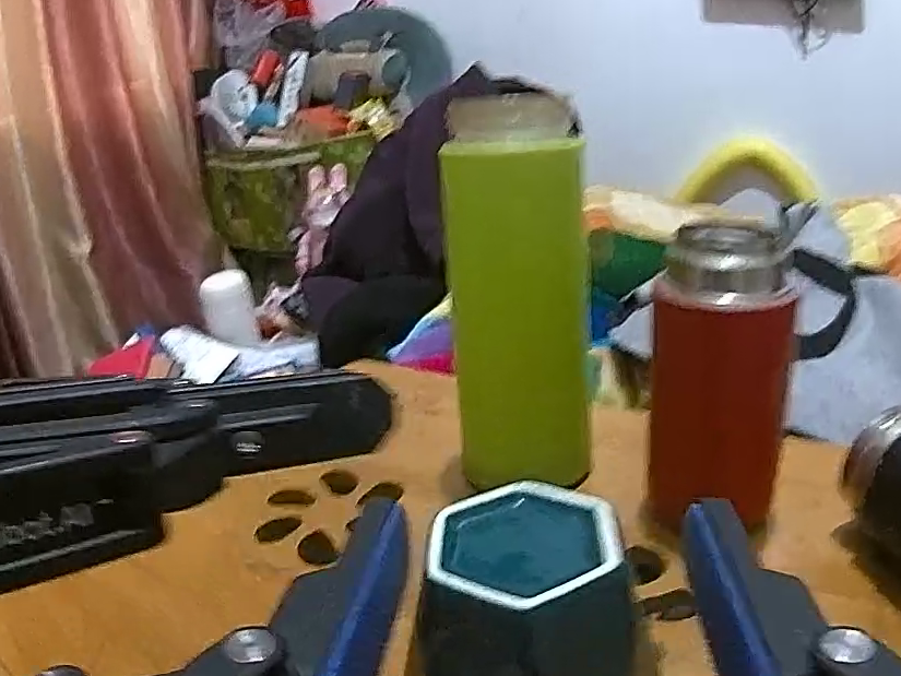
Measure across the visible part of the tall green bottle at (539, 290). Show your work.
Actual span ≈ 6.0 cm
Endpoints: (452, 294), (588, 288)
Span in the image = √((588 − 452)² + (294 − 288)²) = 136 px
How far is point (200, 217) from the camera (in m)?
1.857
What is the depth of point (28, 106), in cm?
131.7
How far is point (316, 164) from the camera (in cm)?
169.6
